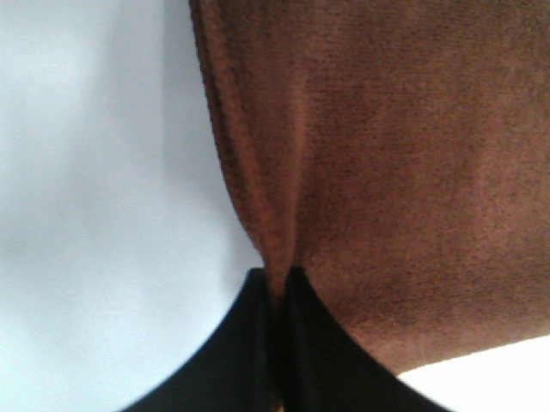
Query: How much distance separates the camera from the point at (491, 213)? In cm, please. No need to be exact. Don't use digits.
Result: fifteen centimetres
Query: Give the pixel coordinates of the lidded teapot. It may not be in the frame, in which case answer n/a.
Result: n/a
Query: please estimate depth for the cloth at (387, 172)
In cm, please. No need to be exact. Don't use digits. It may not be in the frame, in which case answer n/a.
Result: fourteen centimetres
Query: Not the pixel distance, the real one: how far is the point at (337, 61) from the point at (59, 189)? In cm, please. No need to be exact. Don't use digits.
Result: nine centimetres
